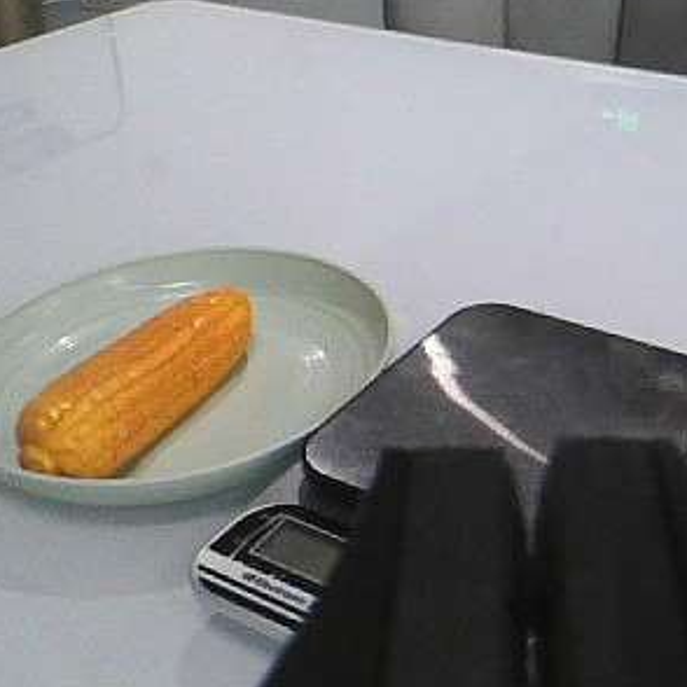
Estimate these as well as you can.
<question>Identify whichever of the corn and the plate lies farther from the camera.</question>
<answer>The plate.</answer>
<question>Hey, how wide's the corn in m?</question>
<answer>0.043 metres.</answer>
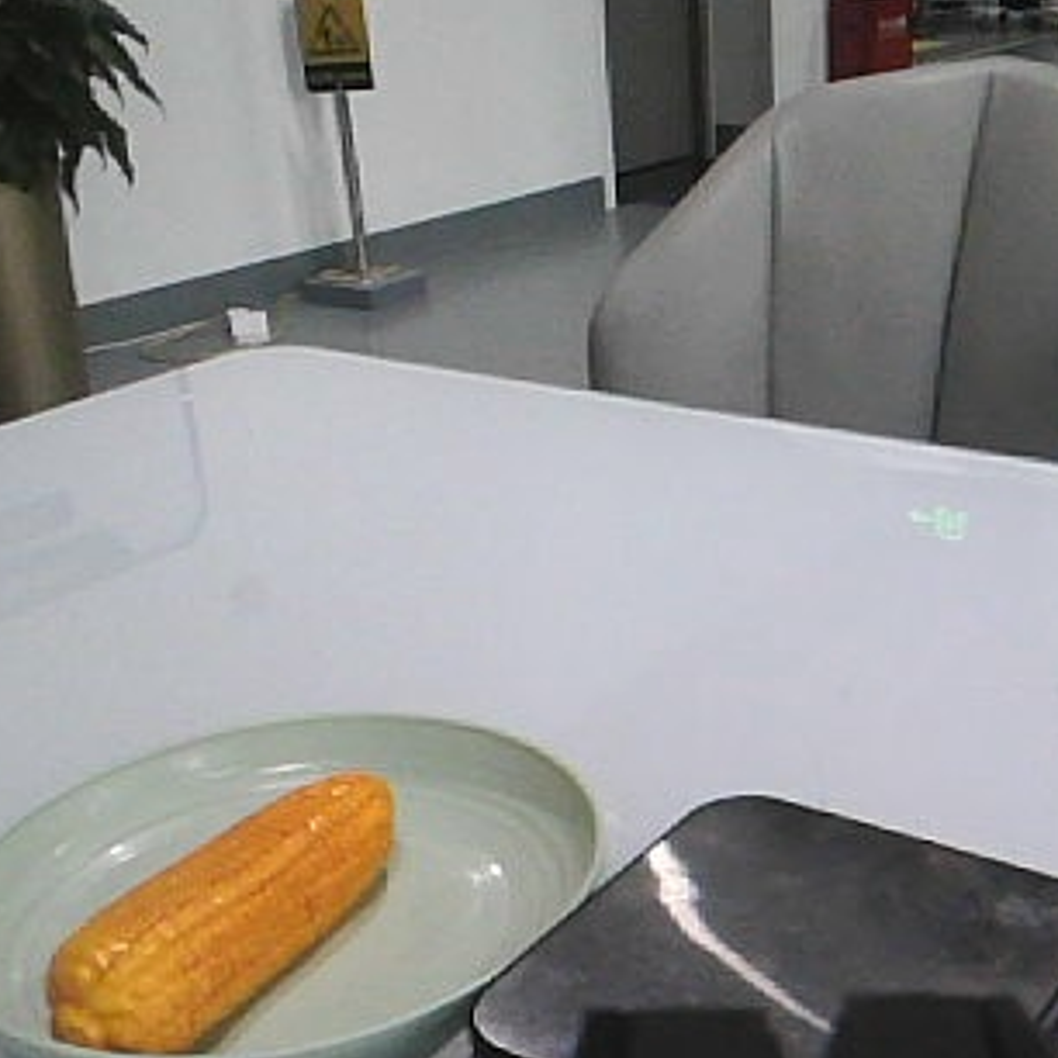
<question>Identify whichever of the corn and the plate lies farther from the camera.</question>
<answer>The plate.</answer>
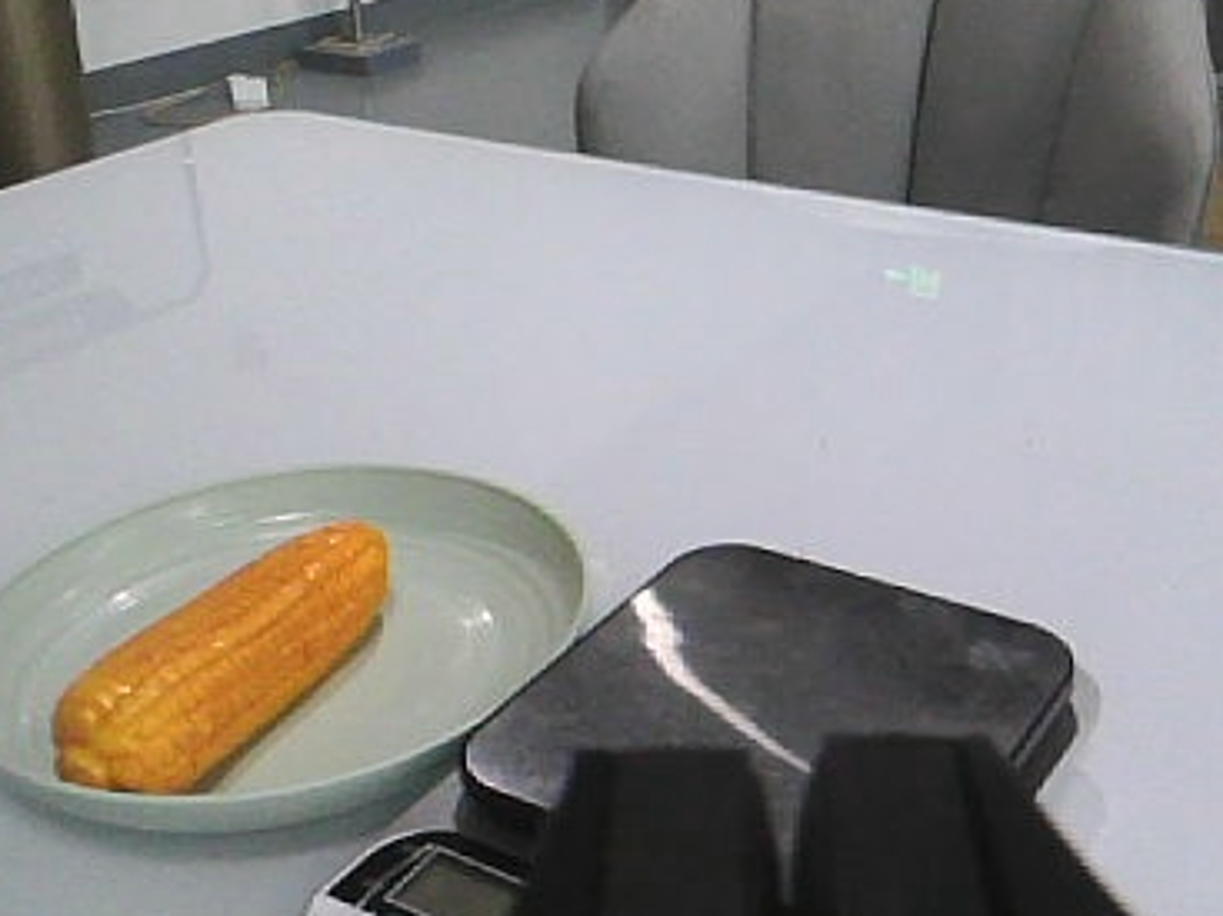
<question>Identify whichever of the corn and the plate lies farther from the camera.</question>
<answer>The plate.</answer>
